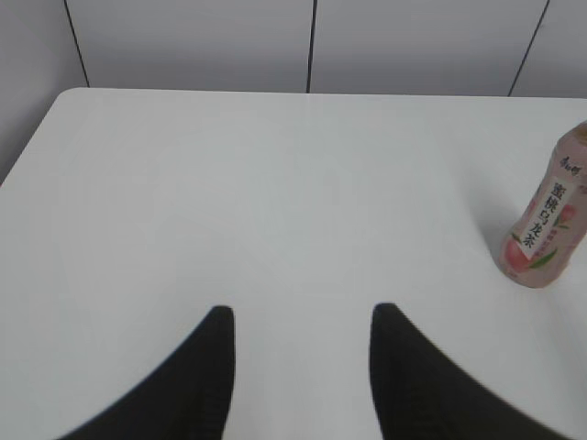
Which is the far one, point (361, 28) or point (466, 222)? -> point (361, 28)
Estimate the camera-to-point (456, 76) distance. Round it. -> 84 cm
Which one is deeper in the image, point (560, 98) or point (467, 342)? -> point (560, 98)
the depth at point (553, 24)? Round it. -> 78 cm
